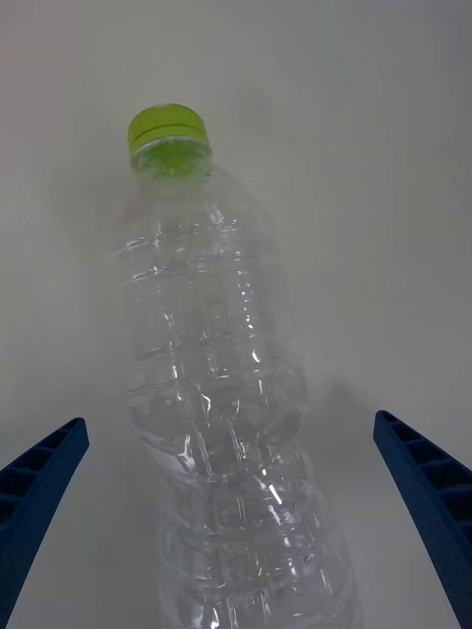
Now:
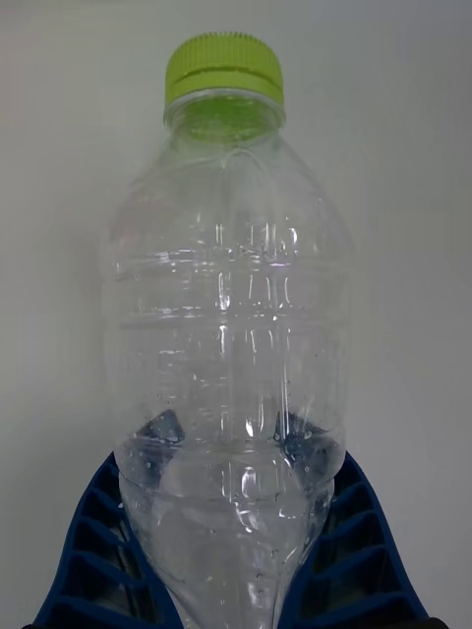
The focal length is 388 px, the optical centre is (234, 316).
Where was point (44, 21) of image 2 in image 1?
out of view
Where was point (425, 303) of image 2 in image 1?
[425, 235]
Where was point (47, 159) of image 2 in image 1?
[99, 88]
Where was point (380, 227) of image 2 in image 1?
[392, 167]
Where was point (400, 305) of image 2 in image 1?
[403, 235]
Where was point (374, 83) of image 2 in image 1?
[399, 33]
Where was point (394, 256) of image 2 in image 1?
[402, 193]
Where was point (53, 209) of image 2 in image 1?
[104, 134]
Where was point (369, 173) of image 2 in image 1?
[387, 118]
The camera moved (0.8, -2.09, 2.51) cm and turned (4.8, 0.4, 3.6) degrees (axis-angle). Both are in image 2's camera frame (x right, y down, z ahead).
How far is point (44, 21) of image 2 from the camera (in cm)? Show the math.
In image 1: out of view, so can't triangulate
Estimated depth ≈ 17.7 cm
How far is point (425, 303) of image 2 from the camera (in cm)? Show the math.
In image 1: (425, 235)
Lens distortion: small
Without the rotation = (425, 235) rotated by (-4.8, -0.4, -3.6) degrees = (414, 257)
Parallax in y = 257 - 303 = -46 px
Pixels from centre = 257 - 316 = -59 px
Depth = (focal length × move down - pixels from centre × move ahead) / parallax = (388 × (-2.09) - (-59) × 2.51) / (-46) = (-810.92 - (-148.09)) / (-46) = -662.83 / (-46) = 14.4 cm
